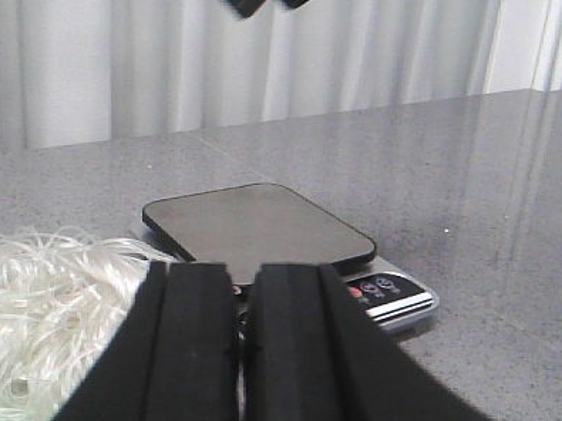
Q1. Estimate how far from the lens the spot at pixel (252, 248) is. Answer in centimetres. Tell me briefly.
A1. From the lens, the spot at pixel (252, 248) is about 48.8 cm away.

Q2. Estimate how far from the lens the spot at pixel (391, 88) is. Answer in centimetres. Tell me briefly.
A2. From the lens, the spot at pixel (391, 88) is about 106.5 cm away.

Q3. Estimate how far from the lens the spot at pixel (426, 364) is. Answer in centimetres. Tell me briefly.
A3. From the lens, the spot at pixel (426, 364) is about 44.3 cm away.

